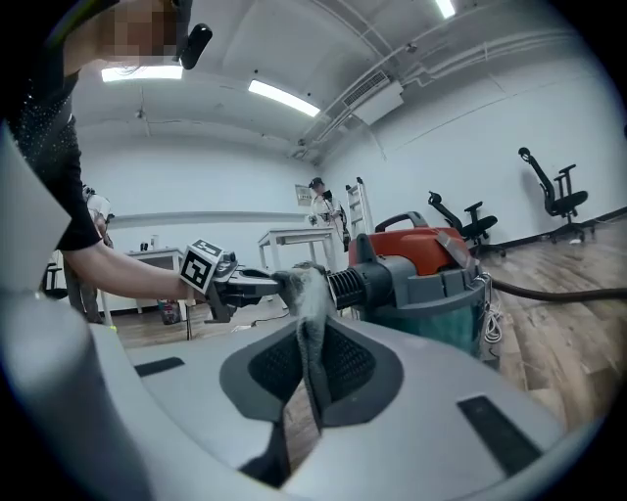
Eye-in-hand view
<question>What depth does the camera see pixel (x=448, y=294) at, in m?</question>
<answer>approx. 0.174 metres</answer>
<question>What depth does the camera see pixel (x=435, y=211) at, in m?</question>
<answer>approx. 2.067 metres</answer>
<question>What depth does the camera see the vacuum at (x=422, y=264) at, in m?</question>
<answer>approx. 0.205 metres</answer>
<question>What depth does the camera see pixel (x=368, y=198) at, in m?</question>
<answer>approx. 3.038 metres</answer>
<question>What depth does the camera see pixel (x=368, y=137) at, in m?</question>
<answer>approx. 2.786 metres</answer>
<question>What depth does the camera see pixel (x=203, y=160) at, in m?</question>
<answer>approx. 2.273 metres</answer>
